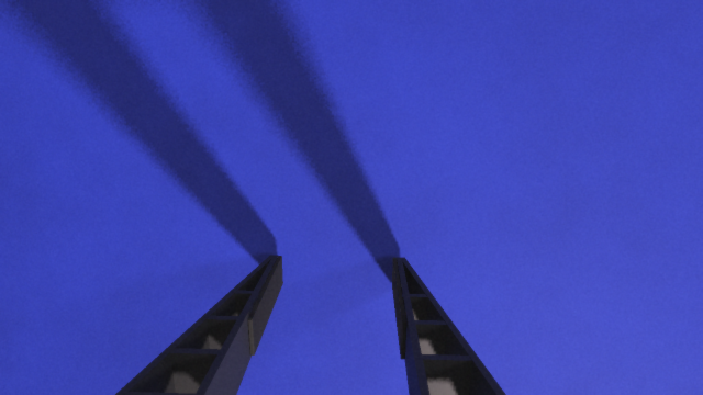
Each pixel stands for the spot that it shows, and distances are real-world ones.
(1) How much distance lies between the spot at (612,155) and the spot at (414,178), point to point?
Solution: around 70 mm
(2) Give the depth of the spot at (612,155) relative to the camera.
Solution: around 153 mm
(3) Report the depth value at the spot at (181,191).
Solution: around 165 mm
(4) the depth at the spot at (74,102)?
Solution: around 166 mm
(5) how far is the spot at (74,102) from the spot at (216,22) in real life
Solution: around 64 mm
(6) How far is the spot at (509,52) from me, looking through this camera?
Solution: around 153 mm
